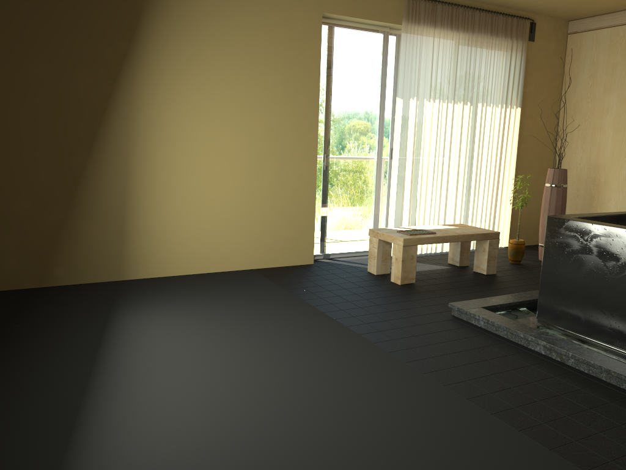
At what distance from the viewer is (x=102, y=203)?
14.0 ft

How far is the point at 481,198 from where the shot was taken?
607cm

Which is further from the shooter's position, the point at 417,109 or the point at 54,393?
the point at 417,109

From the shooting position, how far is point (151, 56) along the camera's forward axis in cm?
425

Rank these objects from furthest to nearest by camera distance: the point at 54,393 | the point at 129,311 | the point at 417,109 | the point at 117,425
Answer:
the point at 417,109 → the point at 129,311 → the point at 54,393 → the point at 117,425

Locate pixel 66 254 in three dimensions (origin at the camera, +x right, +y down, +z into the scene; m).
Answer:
(-1.90, 0.22, 4.19)

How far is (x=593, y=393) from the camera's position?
267cm

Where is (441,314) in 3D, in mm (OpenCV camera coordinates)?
(905, 617, 3828)

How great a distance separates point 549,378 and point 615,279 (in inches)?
30.6

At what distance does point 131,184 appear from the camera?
14.2ft

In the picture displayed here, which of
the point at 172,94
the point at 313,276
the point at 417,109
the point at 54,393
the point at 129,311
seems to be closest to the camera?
the point at 54,393

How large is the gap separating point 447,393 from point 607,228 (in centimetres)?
145

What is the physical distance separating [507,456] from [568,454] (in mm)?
249

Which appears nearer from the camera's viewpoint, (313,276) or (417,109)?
(313,276)

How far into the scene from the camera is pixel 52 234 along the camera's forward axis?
4.12 meters

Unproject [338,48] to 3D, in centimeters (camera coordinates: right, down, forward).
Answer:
(25, -171, 520)

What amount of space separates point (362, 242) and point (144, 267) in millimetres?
2264

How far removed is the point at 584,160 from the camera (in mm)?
6258

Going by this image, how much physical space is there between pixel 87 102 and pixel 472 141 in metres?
3.88

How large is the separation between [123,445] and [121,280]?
2.50 m

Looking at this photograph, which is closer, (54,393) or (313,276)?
(54,393)

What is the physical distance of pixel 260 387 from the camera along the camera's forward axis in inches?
103

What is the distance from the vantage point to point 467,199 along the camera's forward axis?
5.99 meters
